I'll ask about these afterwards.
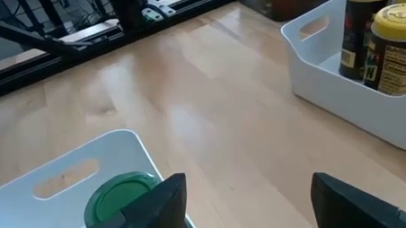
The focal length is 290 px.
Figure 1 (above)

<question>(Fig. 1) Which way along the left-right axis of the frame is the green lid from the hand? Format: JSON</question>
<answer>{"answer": "left"}</answer>
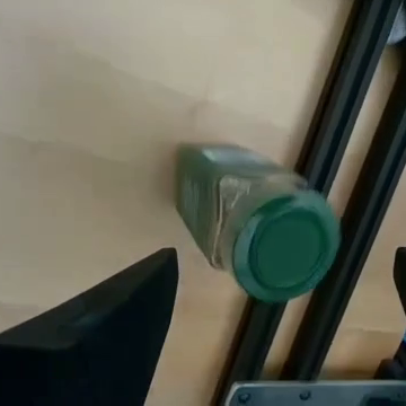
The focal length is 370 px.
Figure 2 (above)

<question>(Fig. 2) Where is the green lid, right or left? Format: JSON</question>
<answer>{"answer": "right"}</answer>
